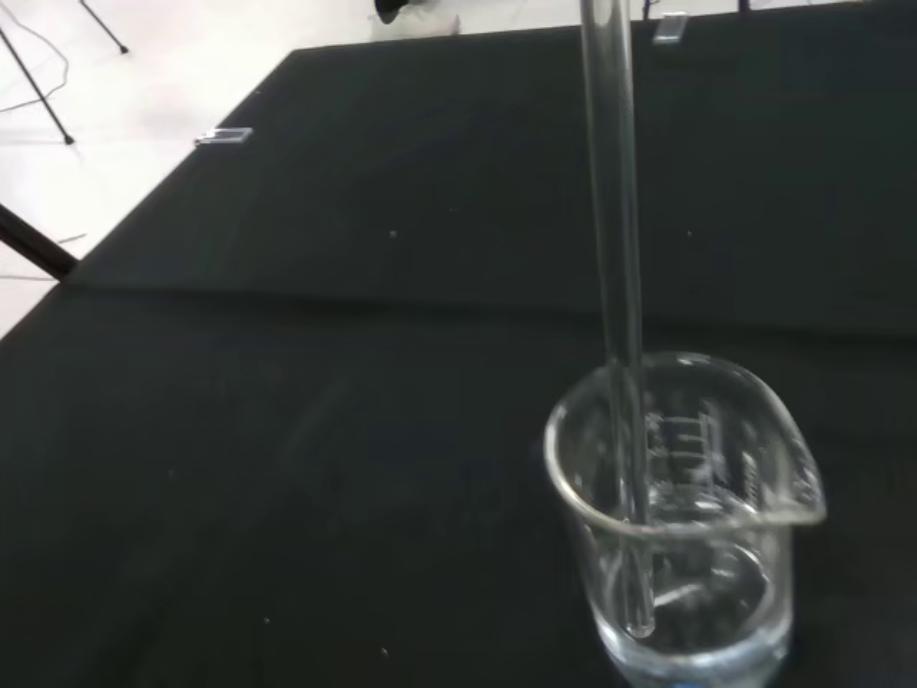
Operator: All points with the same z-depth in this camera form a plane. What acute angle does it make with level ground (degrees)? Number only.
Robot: 50
